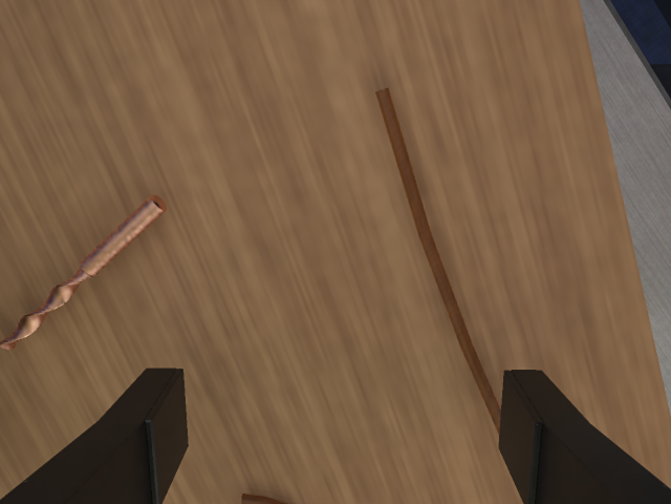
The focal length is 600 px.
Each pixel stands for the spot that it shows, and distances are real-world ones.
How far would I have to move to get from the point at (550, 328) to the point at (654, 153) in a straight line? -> A string stretched from the point at (550, 328) to the point at (654, 153) would measure 0.053 metres.
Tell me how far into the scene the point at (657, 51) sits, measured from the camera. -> The distance between the lens and the point at (657, 51) is 0.798 metres.
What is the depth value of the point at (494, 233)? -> By my estimate, the point at (494, 233) is 0.161 metres from the camera.
